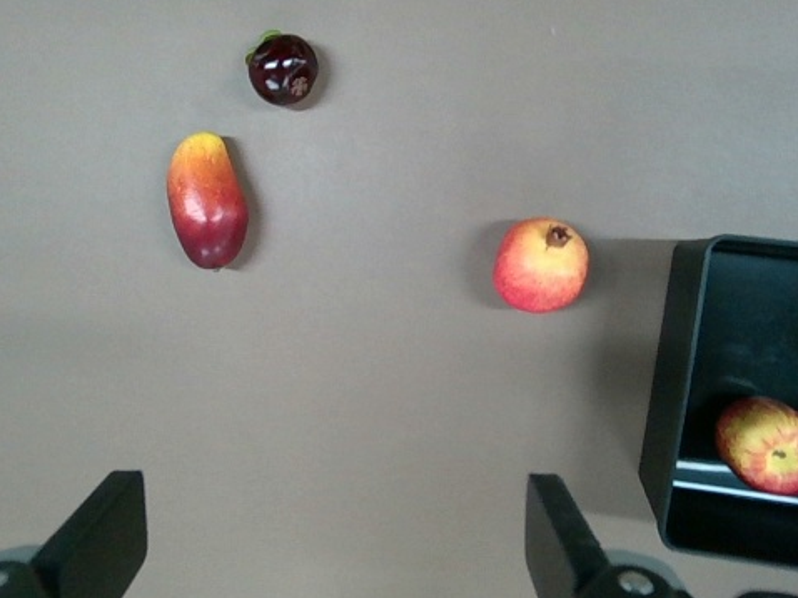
**Question:** How wide does the apple at pixel (543, 256) measure?
**Answer:** I'd put it at 2.7 inches.

**Question:** Estimate the true distance between the apple at pixel (543, 256) and the black box at pixel (795, 323).
**Answer:** approx 9.5 inches

**Question:** Work out how far the apple at pixel (543, 256) is from the camera's viewpoint.
**Answer:** Maybe 20.0 inches.

